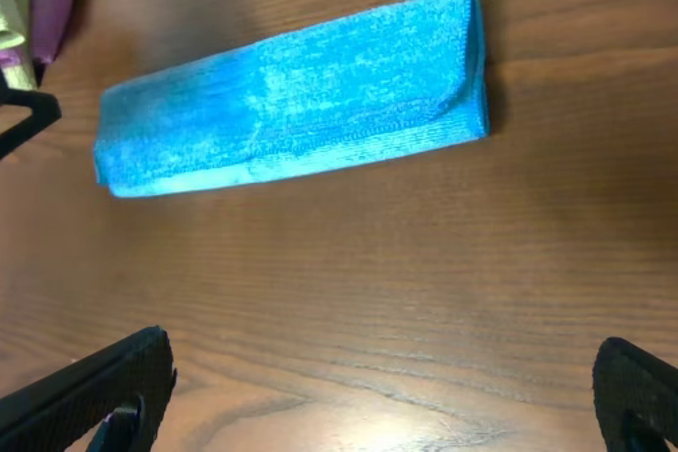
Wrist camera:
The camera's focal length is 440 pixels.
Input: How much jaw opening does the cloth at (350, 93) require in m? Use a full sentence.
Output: The cloth at (350, 93) is approximately 0.097 metres in width.
